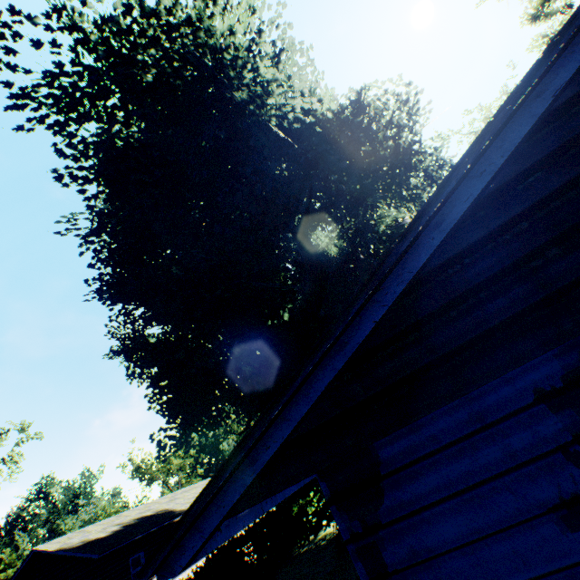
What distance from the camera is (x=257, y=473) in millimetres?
1988

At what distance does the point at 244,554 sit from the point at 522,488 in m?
15.2

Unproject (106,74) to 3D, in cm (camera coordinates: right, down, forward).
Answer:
(-535, -627, 845)

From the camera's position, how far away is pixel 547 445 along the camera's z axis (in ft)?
5.76

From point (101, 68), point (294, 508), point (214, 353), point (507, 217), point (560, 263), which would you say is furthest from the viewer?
point (294, 508)

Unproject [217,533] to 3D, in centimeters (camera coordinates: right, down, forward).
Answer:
(-62, 208, 248)

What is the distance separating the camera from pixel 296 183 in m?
12.4

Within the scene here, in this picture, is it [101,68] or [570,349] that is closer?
[570,349]

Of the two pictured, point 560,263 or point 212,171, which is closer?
point 560,263

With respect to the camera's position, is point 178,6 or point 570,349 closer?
point 570,349

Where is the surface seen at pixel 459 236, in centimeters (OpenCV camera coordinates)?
(135, -42, 231)

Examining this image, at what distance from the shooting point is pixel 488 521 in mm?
1781

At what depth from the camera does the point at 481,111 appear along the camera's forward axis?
70.6 feet

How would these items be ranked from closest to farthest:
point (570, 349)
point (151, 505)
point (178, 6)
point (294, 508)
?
point (570, 349) → point (178, 6) → point (294, 508) → point (151, 505)

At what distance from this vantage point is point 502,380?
1.94 metres

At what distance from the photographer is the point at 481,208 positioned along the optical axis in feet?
7.53

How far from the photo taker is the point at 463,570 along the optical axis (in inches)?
69.7

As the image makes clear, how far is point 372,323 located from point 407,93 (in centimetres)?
1881

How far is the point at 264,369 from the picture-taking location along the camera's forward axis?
16.7m

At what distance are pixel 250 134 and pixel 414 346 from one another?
40.2 ft

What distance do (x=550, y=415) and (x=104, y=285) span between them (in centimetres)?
2051

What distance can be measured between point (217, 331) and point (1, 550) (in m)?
93.3

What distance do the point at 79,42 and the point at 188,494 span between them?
32.8 meters
